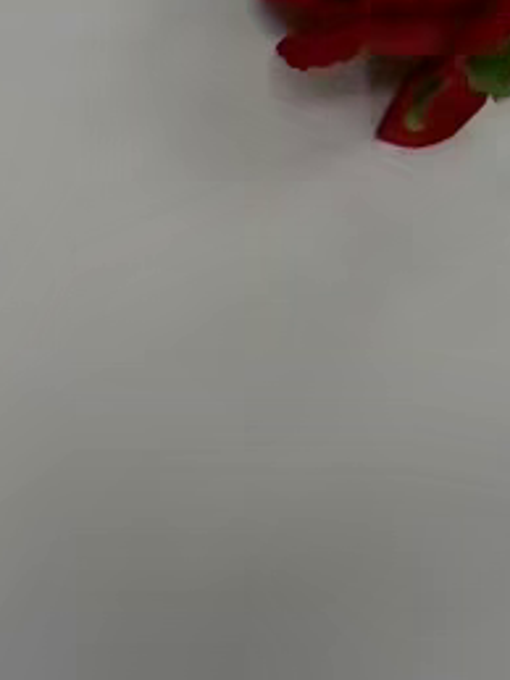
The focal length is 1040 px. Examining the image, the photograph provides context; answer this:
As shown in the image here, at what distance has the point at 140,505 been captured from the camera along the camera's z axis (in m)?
0.290

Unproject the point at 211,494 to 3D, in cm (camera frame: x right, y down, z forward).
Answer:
(-1.2, 4.3, 29.9)

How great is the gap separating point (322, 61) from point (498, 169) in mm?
93

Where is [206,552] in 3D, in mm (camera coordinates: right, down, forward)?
(-14, 59, 302)

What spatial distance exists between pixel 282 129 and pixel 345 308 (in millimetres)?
57

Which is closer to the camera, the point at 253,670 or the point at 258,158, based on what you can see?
the point at 258,158

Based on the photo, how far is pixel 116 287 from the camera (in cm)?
27.3

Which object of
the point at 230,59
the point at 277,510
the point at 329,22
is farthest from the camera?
the point at 277,510

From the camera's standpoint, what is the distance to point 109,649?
29.5cm

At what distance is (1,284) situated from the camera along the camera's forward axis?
25.9 cm

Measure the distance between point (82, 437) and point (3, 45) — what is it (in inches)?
4.11

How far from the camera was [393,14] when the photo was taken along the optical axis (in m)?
0.236

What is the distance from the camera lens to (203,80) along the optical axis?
271 millimetres

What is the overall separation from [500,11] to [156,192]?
0.099 m

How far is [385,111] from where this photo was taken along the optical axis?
0.298 meters

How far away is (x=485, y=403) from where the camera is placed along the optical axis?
337 mm

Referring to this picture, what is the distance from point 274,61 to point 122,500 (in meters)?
0.127

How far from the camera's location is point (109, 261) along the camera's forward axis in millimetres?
271

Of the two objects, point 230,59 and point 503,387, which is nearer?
point 230,59

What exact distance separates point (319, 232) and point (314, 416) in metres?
0.054

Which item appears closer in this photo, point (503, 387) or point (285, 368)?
point (285, 368)

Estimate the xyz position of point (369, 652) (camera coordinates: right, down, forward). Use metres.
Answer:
(0.034, 0.094, 0.335)

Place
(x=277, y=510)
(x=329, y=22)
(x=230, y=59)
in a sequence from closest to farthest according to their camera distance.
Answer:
(x=329, y=22) < (x=230, y=59) < (x=277, y=510)
